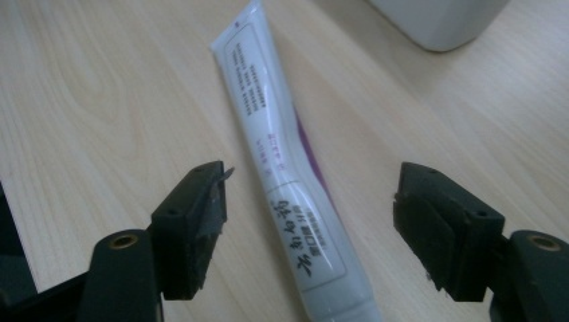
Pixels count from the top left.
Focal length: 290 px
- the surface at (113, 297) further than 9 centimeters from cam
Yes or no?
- no
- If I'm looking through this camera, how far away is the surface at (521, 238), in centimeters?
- Estimated at 6.4 centimeters.
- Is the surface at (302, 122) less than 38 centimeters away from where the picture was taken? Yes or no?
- yes
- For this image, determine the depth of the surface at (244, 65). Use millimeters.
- About 159 millimeters.
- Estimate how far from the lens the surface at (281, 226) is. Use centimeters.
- It's 12.7 centimeters away.
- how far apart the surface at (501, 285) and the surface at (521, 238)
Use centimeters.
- The distance is about 1.1 centimeters.
